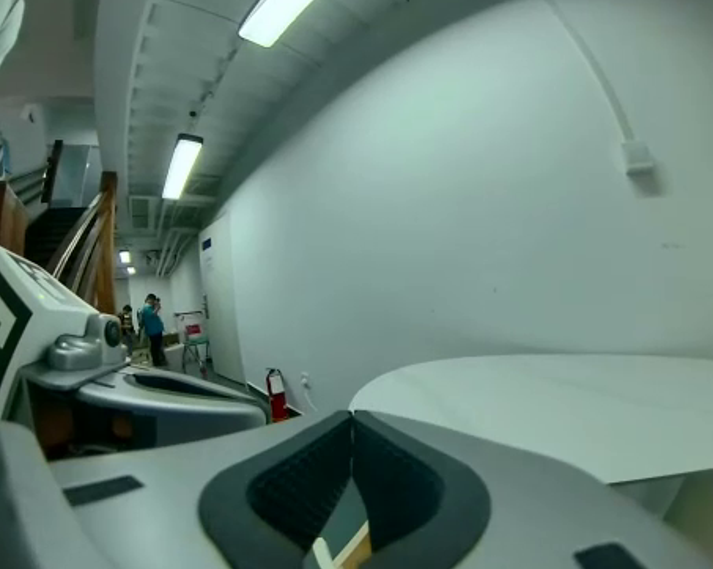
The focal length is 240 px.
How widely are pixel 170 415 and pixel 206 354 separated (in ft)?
14.84

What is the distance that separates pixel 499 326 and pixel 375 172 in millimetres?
877

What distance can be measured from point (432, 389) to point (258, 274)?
1.83 meters

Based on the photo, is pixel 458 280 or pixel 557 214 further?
pixel 458 280

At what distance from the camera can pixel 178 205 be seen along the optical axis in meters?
2.70

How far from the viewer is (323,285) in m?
1.41

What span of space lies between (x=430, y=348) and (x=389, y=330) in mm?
217

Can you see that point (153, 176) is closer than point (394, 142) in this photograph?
No

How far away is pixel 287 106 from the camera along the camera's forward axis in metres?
1.63

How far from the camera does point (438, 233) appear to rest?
0.91 metres

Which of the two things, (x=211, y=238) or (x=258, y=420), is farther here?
(x=211, y=238)

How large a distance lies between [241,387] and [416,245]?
8.860 ft

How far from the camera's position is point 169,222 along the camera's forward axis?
10.863 feet

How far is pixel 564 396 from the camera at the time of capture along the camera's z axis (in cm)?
39.2

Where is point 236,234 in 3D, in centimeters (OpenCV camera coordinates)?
(-125.4, -52.9, 234.0)

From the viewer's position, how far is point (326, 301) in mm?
1401

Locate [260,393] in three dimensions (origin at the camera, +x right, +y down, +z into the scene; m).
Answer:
(-1.023, 1.153, 2.280)

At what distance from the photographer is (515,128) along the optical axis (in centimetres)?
66.8

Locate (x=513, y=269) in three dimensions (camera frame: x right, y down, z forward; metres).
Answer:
(0.535, -0.055, 0.724)

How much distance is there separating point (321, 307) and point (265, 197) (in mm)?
1125

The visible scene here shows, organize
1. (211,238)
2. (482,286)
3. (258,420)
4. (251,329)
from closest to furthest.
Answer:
1. (258,420)
2. (482,286)
3. (251,329)
4. (211,238)

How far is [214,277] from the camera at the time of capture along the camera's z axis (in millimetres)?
2873

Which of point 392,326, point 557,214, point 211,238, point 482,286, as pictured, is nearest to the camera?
point 557,214
